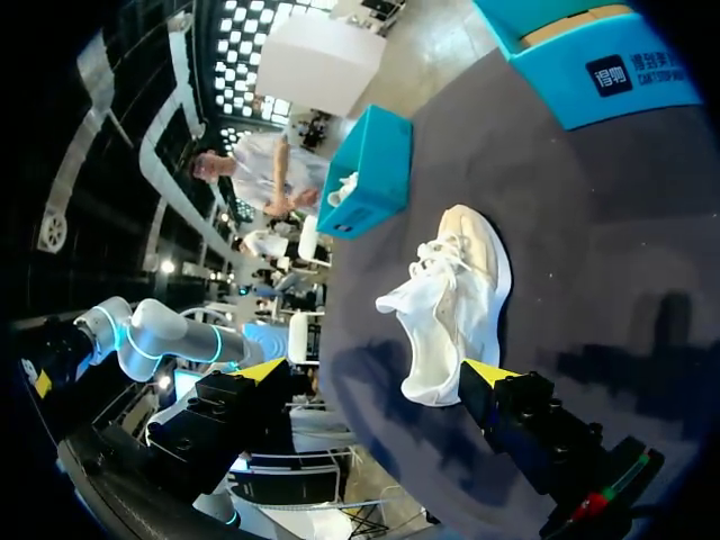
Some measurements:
Would you say the shoe near (450, 304) is behind the point at (420, 455), depth-wise, from the camera's view? (Y/N)
Answer:
N
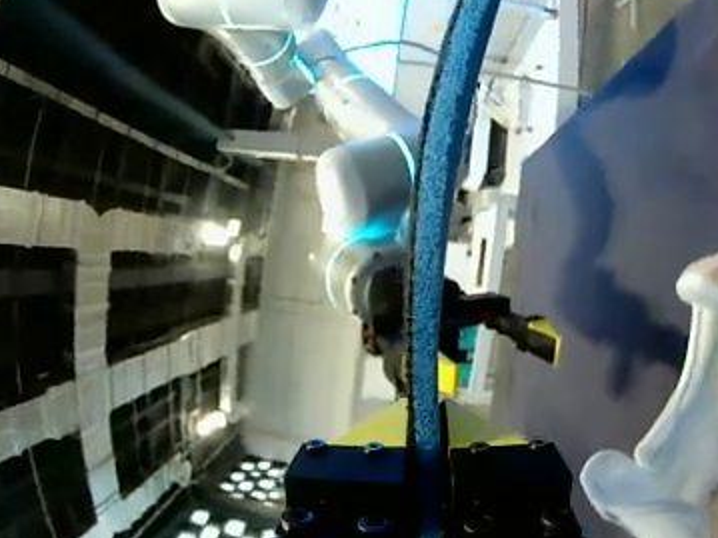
Would you say the point at (193, 185) is behind the insole near (443, 111), depth-wise, from the camera's view? (Y/N)
Answer:
Y
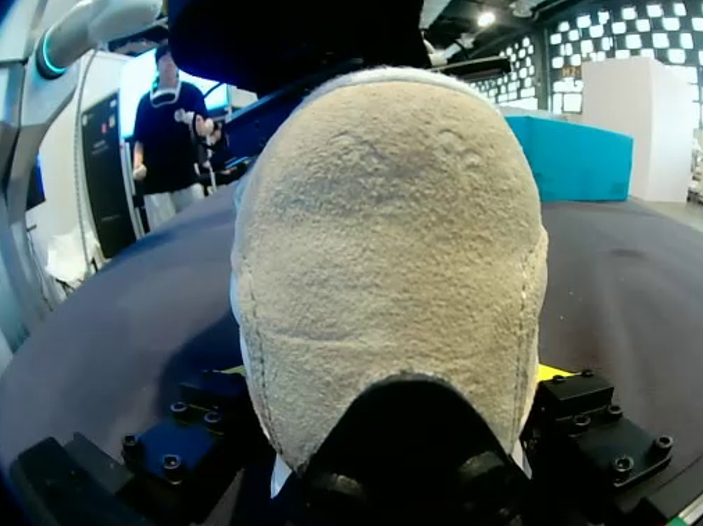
Would you say the point at (641, 176) is behind the point at (496, 124), depth-wise, from the camera's view? (Y/N)
Answer:
Y
